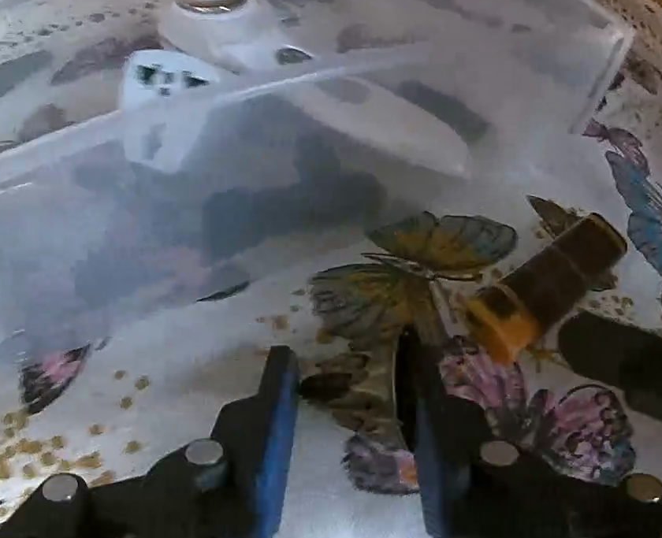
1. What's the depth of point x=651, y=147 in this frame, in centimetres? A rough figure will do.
21 centimetres
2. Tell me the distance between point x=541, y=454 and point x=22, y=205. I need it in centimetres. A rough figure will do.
14 centimetres
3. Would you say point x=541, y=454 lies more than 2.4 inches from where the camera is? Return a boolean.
True
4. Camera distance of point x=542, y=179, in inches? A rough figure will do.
7 inches
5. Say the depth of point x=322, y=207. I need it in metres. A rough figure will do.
0.14 metres
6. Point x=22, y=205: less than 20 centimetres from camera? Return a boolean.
True
